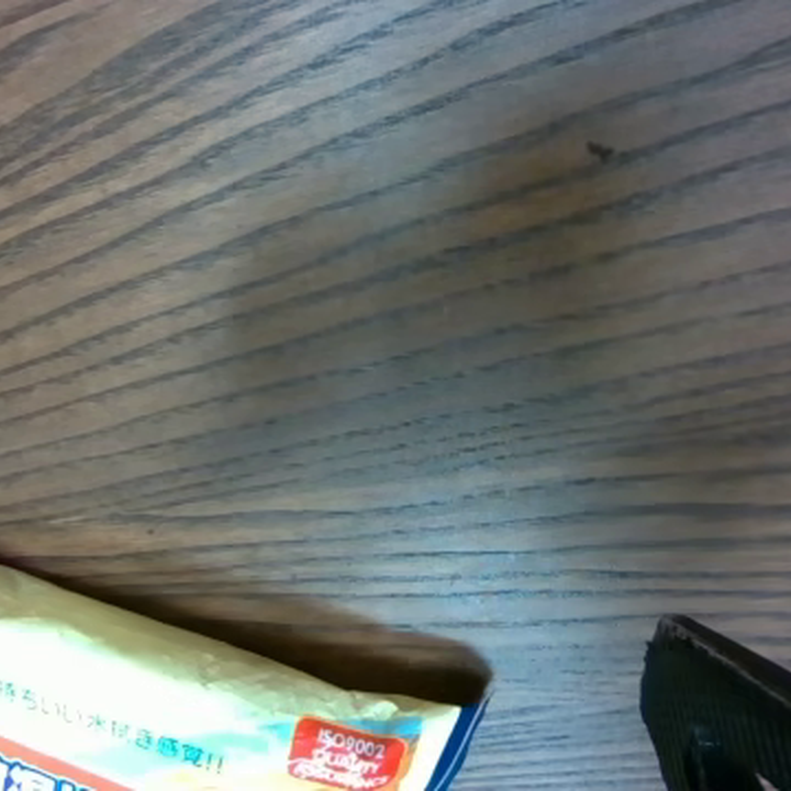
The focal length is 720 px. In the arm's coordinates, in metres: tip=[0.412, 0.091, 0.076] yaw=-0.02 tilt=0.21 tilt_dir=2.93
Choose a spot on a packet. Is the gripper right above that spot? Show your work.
Packet: pixel (115, 704)
Where the gripper would land: (371, 409)
Error right in the image ≈ -0.060 m
Error up in the image ≈ -0.079 m
Image right, in the arm's axes = (cos(yaw), sin(yaw)) = (cos(-0.02), sin(-0.02)) = (1.000, -0.020)
Image up, in the arm's axes = (-sin(yaw), cos(yaw)) = (0.020, 1.000)
Move = error right * image right + error up * image up = -0.060 * (1.000, -0.020) + (-0.079) * (0.020, 1.000) = (-0.062, -0.078) m
Goal = tip + move = (0.412, 0.091) + (-0.062, -0.078) = (0.350, 0.013) m
Distance to move = sqrt((-0.062)^2 + (-0.078)^2) = 0.100 m
Lined up (within 0.02 m)? 0.100 >= 0.02, so no
